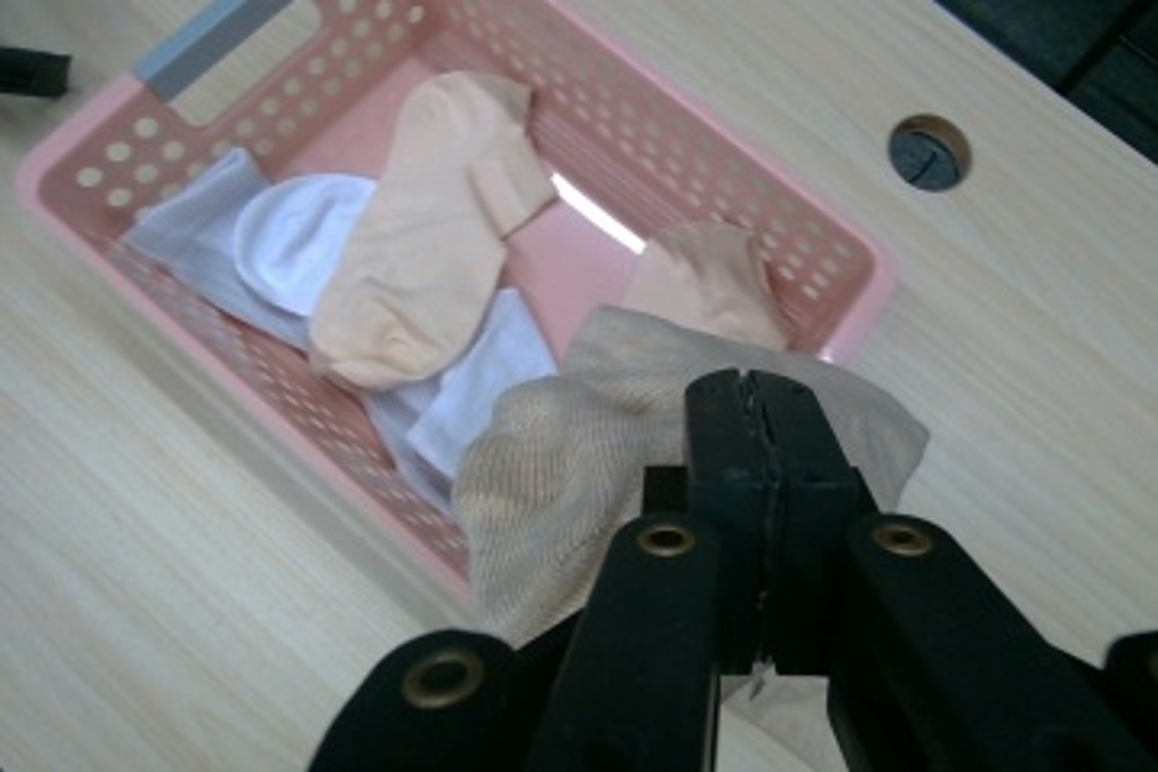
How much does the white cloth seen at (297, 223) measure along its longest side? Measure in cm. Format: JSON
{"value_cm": 7}
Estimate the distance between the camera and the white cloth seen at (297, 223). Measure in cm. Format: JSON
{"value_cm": 35}
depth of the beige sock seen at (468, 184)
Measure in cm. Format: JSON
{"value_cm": 36}
